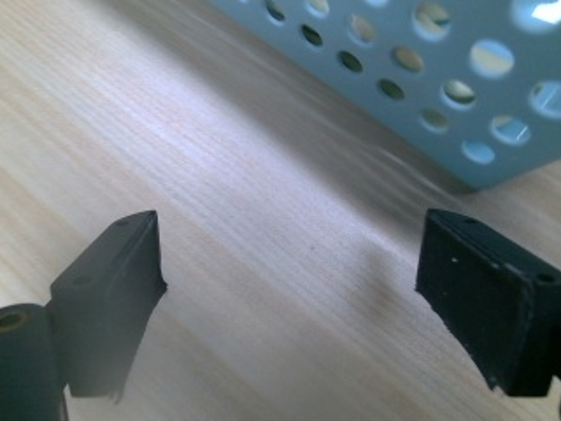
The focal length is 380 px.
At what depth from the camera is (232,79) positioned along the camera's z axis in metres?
0.141

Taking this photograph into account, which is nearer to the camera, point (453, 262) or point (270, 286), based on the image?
point (453, 262)

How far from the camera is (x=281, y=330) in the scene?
122 millimetres

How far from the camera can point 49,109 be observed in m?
0.137

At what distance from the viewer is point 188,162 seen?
0.439 ft

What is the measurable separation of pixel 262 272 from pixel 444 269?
2.25 inches

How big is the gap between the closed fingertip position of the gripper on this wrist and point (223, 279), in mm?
29

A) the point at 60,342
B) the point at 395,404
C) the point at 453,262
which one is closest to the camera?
the point at 60,342

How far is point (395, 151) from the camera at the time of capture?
13.6cm

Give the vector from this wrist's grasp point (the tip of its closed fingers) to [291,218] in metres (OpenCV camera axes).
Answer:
(0.002, -0.004, 0.017)

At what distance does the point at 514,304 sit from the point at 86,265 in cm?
7.8

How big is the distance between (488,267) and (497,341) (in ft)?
0.045

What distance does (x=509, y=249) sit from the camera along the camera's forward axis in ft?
0.253

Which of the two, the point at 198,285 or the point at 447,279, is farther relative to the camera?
the point at 198,285

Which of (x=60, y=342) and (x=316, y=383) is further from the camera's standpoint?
(x=316, y=383)

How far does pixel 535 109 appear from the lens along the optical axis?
0.087 meters

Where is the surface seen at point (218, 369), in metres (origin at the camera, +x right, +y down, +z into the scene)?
(-0.020, 0.050, 0.119)

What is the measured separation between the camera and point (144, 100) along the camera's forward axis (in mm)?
139

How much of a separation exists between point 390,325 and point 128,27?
14.6 centimetres

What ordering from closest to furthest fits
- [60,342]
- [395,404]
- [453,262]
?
1. [60,342]
2. [453,262]
3. [395,404]

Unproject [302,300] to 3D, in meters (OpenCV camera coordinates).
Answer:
(0.007, 0.029, 0.124)

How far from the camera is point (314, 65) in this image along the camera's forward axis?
132mm

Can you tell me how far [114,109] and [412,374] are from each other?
0.447 ft

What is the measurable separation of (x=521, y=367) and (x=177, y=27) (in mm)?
150

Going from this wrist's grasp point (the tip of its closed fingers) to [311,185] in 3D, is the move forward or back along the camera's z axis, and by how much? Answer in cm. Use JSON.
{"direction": "forward", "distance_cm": 2.0}

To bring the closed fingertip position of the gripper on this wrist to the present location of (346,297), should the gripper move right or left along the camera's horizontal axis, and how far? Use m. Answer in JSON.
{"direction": "right", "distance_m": 0.020}

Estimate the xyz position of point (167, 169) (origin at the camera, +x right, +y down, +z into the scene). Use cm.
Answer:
(-4.0, -1.5, 13.3)
